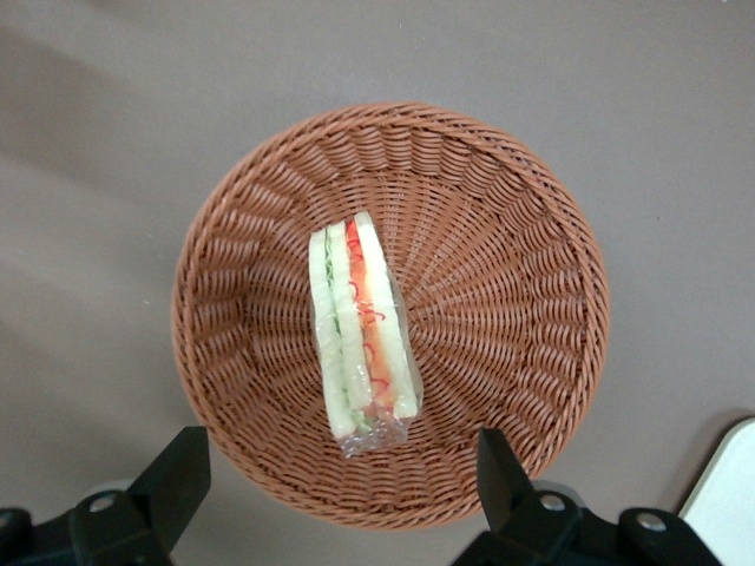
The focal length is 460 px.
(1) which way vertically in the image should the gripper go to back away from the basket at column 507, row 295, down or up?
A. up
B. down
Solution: B. down
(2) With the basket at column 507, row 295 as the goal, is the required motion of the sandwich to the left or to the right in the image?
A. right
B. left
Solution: A. right
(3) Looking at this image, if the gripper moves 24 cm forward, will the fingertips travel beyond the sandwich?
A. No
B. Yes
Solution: B. Yes
